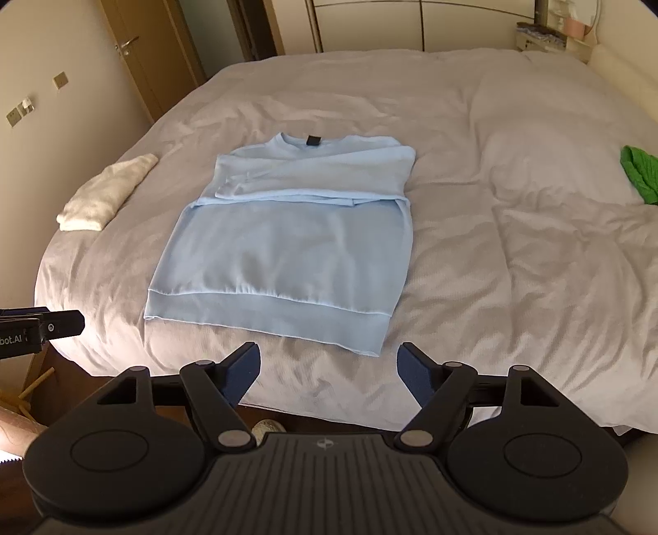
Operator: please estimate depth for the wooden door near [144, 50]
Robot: 143.3 cm
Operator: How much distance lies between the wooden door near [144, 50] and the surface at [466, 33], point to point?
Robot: 230.4 cm
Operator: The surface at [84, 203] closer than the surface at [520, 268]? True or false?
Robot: false
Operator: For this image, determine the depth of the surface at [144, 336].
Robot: 48.5 cm
